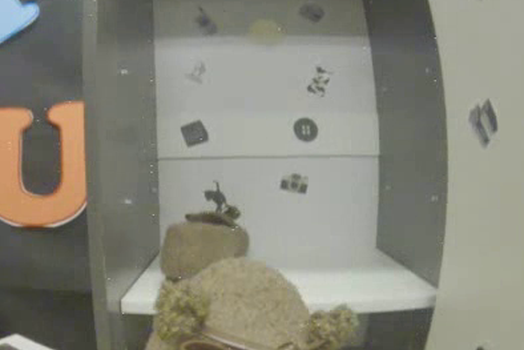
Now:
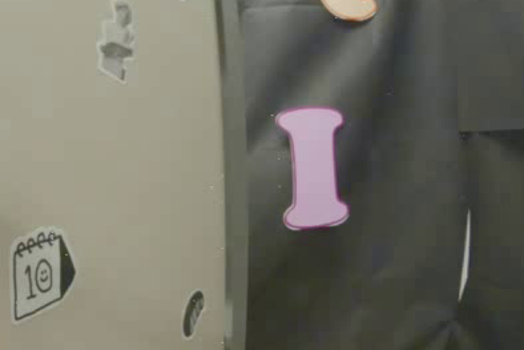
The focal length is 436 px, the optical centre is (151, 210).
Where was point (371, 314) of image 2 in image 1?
hidden
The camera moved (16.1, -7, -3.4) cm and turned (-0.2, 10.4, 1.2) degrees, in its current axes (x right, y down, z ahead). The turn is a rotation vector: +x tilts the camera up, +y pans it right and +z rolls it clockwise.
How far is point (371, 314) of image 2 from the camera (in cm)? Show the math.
In image 1: hidden, so can't triangulate
Depth ≈ 98.0 cm
